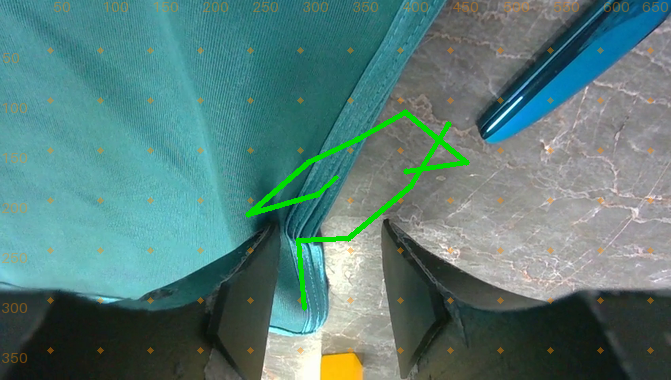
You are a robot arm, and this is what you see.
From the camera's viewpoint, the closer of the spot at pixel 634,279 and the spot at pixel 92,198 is the spot at pixel 92,198.
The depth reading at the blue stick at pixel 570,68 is 10 centimeters.
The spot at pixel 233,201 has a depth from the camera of 14 centimeters.
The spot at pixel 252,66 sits 11 centimeters from the camera.
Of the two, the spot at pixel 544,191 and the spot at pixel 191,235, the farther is the spot at pixel 191,235.
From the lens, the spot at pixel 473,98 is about 11 centimeters away.
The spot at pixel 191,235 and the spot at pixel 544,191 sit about 16 centimeters from each other.
